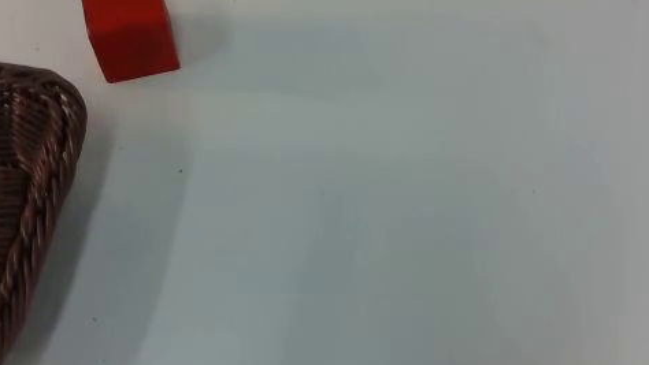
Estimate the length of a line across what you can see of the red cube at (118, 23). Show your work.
True size ≈ 4.8 cm
Edges: (88, 30), (167, 13)
Apparent size = √((167 - 88)² + (30 - 13)²) = 81 px
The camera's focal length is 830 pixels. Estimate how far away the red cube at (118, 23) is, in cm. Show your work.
Distance = focal length × true size / apparent size = 830 × 4.8 / 81 = 49.2 cm
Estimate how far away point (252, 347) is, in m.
0.463
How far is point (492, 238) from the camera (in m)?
0.487
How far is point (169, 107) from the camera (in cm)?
53.9
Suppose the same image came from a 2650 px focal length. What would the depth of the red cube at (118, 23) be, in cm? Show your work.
Distance = focal length × true size / apparent size = 2650 × 4.8 / 81 = 157.0 cm
